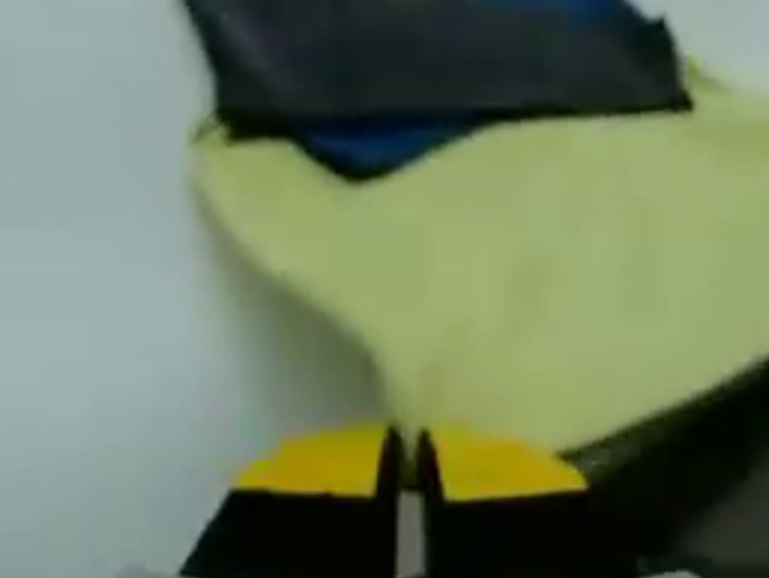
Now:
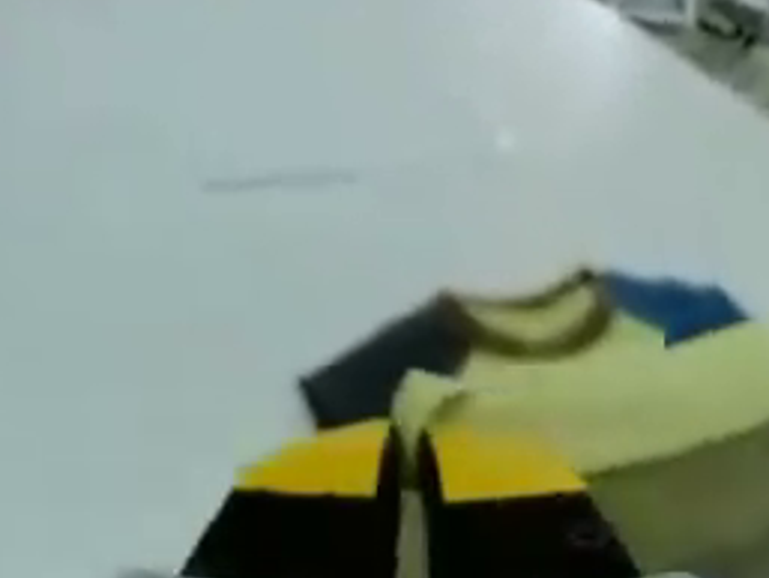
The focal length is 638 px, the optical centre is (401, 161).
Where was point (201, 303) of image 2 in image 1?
out of view
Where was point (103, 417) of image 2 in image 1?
[3, 4]
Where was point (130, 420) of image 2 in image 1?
[25, 3]
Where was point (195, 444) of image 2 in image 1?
[78, 10]
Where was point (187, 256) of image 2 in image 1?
out of view
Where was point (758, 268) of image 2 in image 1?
out of view
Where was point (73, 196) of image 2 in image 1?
out of view
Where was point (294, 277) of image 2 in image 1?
out of view
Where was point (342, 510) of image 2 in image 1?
on the gripper
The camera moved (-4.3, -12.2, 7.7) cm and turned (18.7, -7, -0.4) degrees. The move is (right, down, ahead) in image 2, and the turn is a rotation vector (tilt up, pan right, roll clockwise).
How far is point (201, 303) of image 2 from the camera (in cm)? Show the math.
Same point in image 1: out of view, so can't triangulate
Depth ≈ 38.7 cm
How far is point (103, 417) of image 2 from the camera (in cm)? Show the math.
Same point in image 1: (3, 4)
Lens distortion: too large to triangulate
Depth ≈ 29.8 cm
